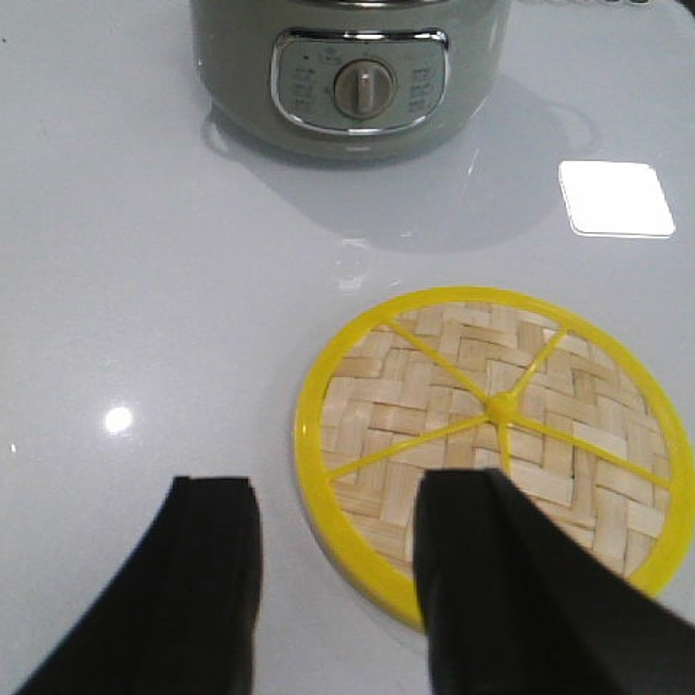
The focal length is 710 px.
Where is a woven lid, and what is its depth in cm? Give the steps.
Pixel: (457, 377)
Edge pixels: (300, 474), (678, 421)
Size in pixels = sqrt((678 - 300)^2 + (474 - 421)^2) = 382 px
True size ≈ 21.7 cm
Distance from the camera = focal length * true size / size in pixels = 710 * 21.7 / 382 = 40.3 cm
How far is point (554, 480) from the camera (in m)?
0.368
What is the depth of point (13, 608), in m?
0.352
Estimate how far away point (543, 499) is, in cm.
36.1
